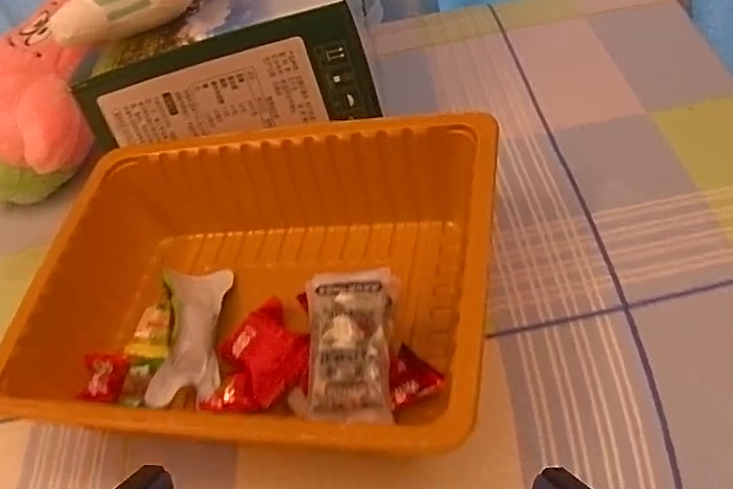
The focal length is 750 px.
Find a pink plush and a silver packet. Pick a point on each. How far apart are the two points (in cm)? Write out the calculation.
Pink plush: at (18, 102), depth: about 55.5 cm
Silver packet: at (351, 356), depth: about 36.1 cm
Offset across the image: about 33.6 cm
Depth offset = 55.5 - 36.1 = 19.4 cm
Distance = sqrt(offset across the image^2 + depth offset^2) = sqrt(33.6^2 + 19.4^2) = 38.8 cm
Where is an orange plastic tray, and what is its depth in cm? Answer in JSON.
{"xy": [296, 157], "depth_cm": 45.5}
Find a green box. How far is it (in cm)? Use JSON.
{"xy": [246, 82], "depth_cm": 48.4}
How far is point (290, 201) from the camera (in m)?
0.477
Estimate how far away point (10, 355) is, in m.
0.392
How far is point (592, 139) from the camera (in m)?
0.492
